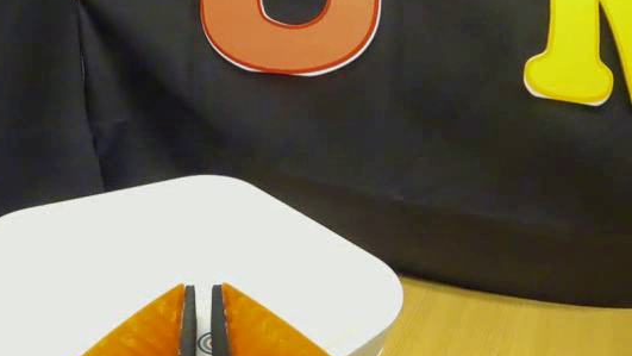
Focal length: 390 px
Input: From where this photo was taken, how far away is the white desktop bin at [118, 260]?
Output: approx. 17.7 cm
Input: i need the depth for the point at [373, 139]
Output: approx. 47.4 cm
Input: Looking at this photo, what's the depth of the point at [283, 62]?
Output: approx. 47.4 cm
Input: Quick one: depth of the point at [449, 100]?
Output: approx. 41.8 cm
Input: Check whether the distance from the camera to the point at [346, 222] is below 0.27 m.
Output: no
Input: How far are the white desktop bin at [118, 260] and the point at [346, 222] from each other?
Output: approx. 40.1 cm
